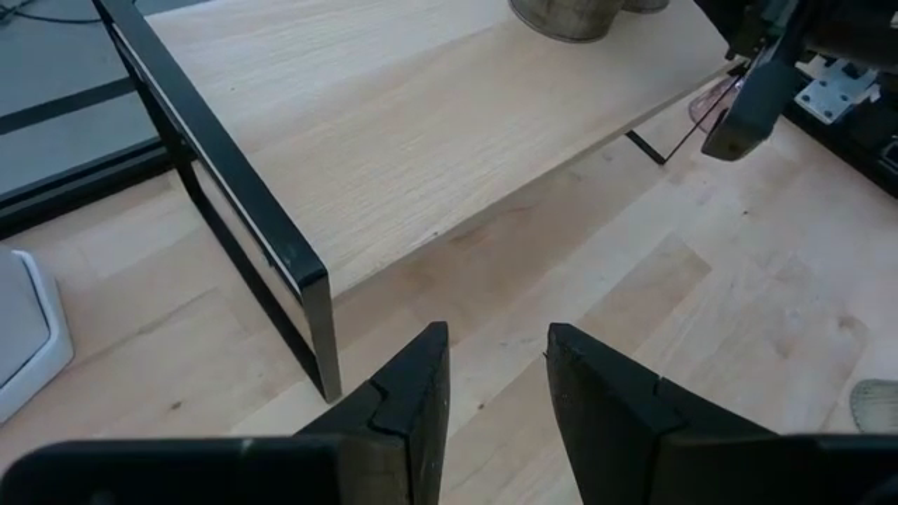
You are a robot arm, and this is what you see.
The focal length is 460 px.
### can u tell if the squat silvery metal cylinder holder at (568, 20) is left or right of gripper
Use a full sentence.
To bring the tool in line with the squat silvery metal cylinder holder at (568, 20), nudge it right.

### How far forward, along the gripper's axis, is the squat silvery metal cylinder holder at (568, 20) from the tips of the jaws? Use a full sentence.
The approach depth from the fingertips to the squat silvery metal cylinder holder at (568, 20) is about 23.0 centimetres.

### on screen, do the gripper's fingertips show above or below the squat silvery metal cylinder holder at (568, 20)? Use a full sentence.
The gripper's fingertips appear below the squat silvery metal cylinder holder at (568, 20) in the 2D image.

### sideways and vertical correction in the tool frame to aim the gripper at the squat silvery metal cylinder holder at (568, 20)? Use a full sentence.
Aligning the claw with the squat silvery metal cylinder holder at (568, 20) in the gripper frame takes 6.4 centimetres to the right and 10.0 centimetres up.

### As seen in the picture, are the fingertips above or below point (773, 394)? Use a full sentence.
The fingertips appear above point (773, 394) in the picture.

